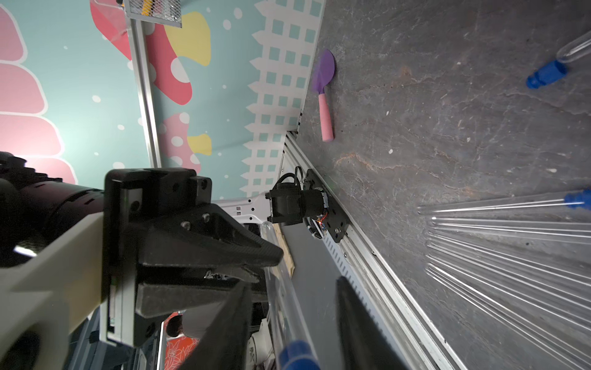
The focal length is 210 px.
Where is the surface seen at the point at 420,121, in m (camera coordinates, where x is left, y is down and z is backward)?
(-0.182, -0.076, -0.291)

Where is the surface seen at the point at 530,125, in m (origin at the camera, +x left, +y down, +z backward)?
(-0.225, -0.047, -0.193)

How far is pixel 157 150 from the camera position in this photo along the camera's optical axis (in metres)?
0.592

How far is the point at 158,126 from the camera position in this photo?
58.3 cm

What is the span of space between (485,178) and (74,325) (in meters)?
0.346

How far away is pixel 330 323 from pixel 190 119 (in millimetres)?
643

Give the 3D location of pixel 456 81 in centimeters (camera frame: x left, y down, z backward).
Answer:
(-19.9, -10.9, -24.8)

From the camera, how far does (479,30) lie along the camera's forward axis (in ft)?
0.739

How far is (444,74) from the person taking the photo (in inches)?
10.20

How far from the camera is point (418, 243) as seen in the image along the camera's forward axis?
299 millimetres

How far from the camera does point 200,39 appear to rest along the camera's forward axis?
514 mm

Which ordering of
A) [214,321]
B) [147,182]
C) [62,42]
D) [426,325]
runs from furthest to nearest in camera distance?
[62,42] → [426,325] → [147,182] → [214,321]

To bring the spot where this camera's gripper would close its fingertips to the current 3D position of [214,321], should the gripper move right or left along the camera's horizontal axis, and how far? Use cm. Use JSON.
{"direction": "left", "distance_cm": 2.8}

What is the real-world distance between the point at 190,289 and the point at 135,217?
54mm

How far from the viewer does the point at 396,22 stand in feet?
1.048

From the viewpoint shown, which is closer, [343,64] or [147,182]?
[147,182]

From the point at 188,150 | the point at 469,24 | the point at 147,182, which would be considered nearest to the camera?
the point at 147,182

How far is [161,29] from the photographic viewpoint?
18.89 inches

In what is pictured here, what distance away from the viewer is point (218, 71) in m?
0.565

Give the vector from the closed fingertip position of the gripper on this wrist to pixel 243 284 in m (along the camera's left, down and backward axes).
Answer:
(0.022, -0.007, 0.003)

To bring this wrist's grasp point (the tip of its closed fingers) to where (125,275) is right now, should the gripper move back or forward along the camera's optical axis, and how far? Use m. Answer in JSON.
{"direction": "forward", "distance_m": 0.024}

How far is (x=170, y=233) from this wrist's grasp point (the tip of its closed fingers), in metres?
0.075

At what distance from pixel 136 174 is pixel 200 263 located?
0.065 metres

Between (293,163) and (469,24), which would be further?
(293,163)

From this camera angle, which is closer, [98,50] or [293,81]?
[98,50]

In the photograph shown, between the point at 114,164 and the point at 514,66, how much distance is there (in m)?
0.829

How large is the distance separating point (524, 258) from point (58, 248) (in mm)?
348
